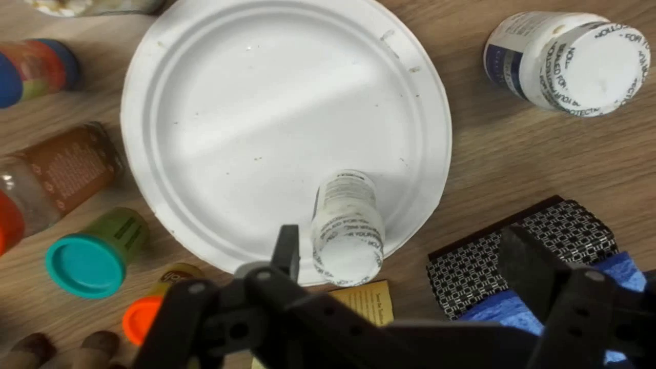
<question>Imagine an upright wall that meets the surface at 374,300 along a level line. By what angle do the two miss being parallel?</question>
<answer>1 degree</answer>
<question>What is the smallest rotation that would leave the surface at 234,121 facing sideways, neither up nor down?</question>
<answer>88 degrees</answer>
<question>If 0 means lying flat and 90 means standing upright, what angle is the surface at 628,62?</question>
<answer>1 degree</answer>
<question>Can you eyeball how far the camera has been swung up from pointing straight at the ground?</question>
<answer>26 degrees</answer>
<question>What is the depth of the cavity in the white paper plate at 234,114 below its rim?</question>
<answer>0.019 m</answer>
